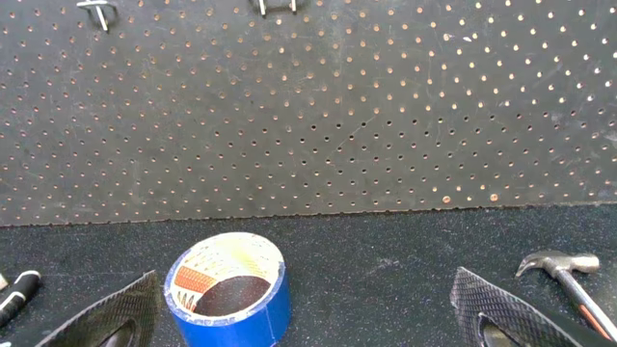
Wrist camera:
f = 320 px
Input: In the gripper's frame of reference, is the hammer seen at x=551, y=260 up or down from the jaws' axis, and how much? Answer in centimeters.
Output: 12cm down
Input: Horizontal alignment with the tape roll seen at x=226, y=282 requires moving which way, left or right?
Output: left
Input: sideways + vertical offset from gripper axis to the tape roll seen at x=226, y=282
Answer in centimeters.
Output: 8cm to the left, 16cm down
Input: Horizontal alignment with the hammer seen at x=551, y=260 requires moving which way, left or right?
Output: right
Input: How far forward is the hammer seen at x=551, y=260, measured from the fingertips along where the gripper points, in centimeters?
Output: 14cm
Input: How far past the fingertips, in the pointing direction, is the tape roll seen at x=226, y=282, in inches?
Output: 6in
